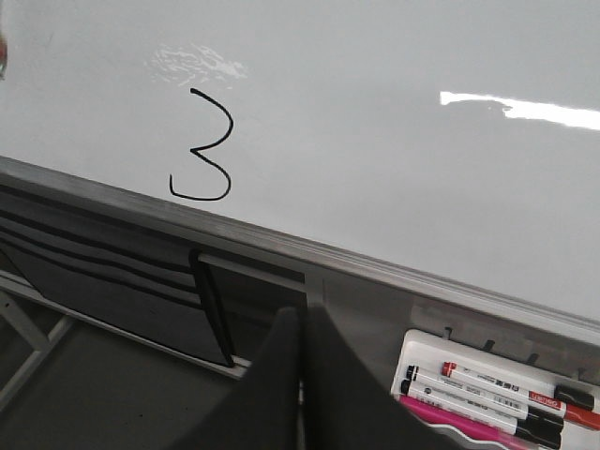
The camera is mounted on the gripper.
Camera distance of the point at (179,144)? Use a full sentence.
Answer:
Judging by eye, the point at (179,144) is 411 millimetres from the camera.
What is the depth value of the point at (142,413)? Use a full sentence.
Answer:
Measured from the camera, the point at (142,413) is 1151 millimetres away.
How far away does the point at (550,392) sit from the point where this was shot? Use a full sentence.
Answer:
Judging by eye, the point at (550,392) is 444 millimetres from the camera.
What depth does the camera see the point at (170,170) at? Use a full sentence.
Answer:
Relative to the camera, the point at (170,170) sits at a depth of 421 millimetres.
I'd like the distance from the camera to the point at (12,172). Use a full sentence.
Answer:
The point at (12,172) has a depth from the camera of 483 millimetres.
